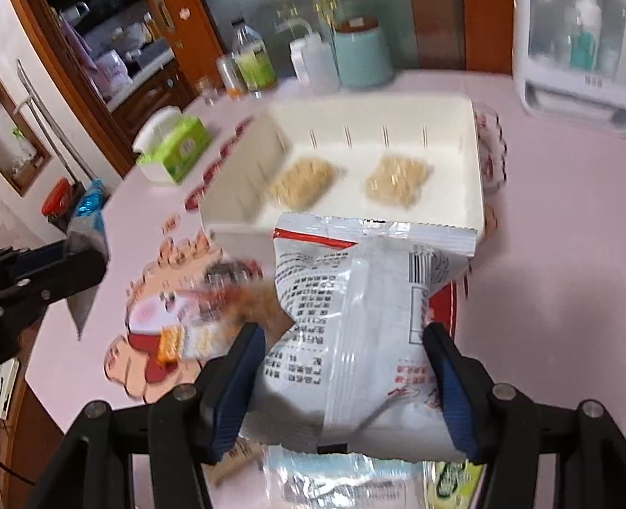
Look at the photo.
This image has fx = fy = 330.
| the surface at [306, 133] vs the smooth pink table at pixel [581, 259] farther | the surface at [306, 133] |
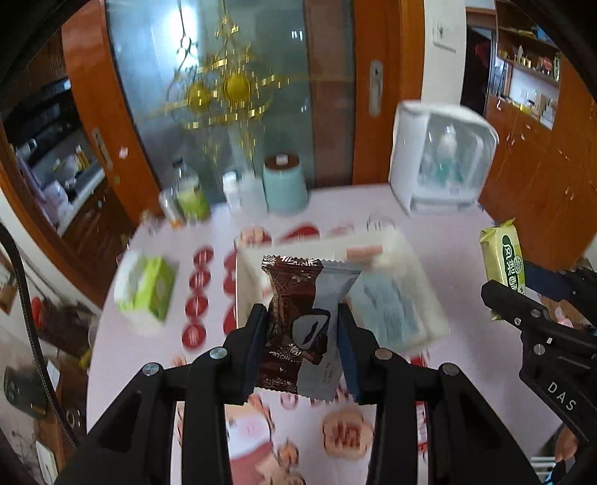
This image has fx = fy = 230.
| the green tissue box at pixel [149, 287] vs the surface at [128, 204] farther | the surface at [128, 204] |
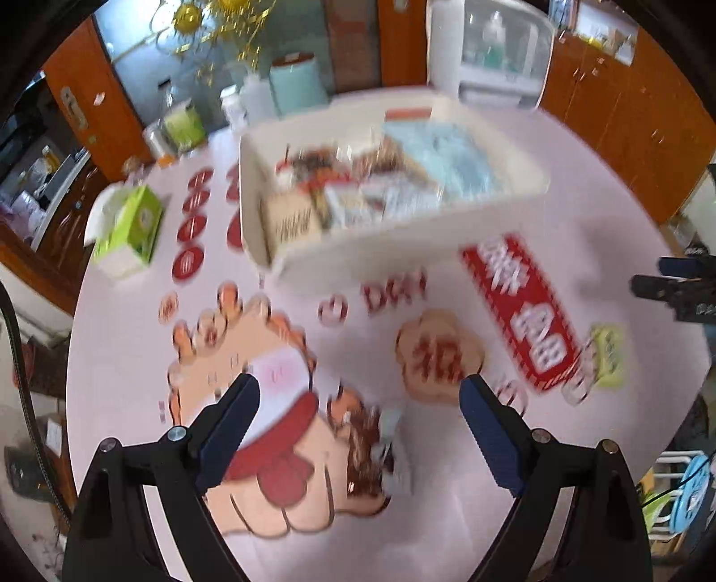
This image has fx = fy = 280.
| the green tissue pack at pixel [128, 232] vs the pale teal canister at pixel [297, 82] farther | the pale teal canister |
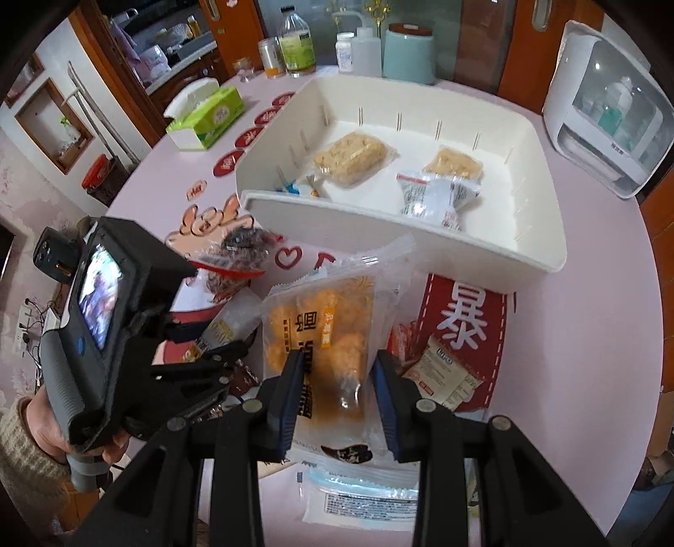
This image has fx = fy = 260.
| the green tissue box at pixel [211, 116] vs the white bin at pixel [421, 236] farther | the green tissue box |
